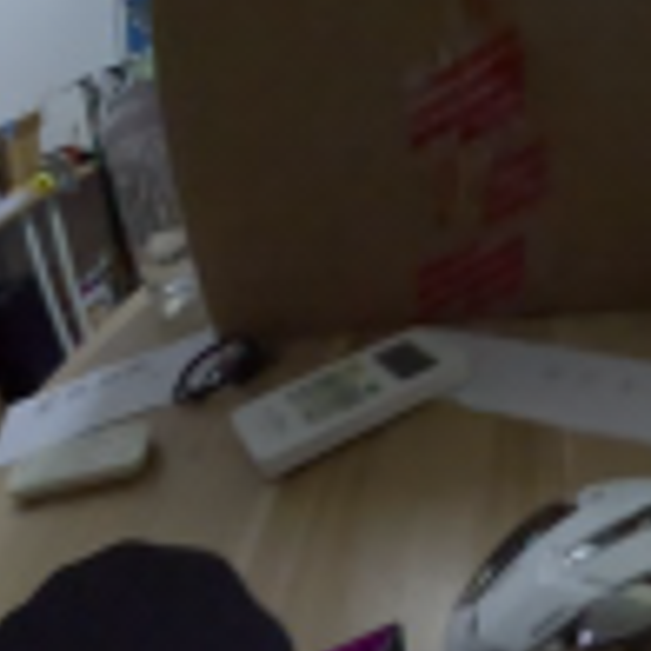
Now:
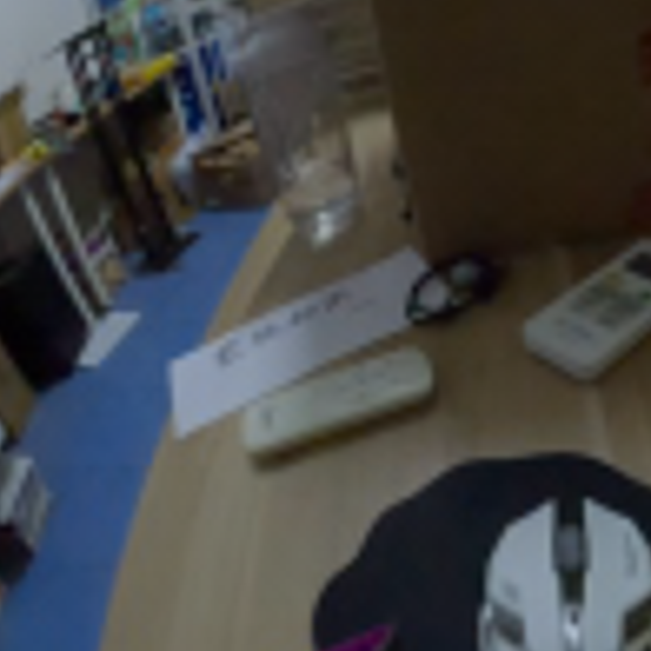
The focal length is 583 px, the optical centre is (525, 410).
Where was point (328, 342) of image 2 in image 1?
[108, 406]
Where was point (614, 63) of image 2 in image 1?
[381, 124]
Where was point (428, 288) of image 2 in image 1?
[201, 366]
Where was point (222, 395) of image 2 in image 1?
[27, 439]
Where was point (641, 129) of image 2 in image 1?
[420, 200]
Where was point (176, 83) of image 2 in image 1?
hidden
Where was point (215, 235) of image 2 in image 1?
hidden
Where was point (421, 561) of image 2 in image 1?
[61, 618]
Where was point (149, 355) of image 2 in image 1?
hidden
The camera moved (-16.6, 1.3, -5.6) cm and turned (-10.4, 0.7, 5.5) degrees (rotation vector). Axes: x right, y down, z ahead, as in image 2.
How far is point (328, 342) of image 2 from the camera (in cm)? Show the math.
In image 1: (108, 406)
Lens distortion: too large to triangulate
Depth ≈ 38.4 cm
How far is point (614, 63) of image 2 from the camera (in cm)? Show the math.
In image 1: (381, 124)
Lens distortion: too large to triangulate
Depth ≈ 32.8 cm
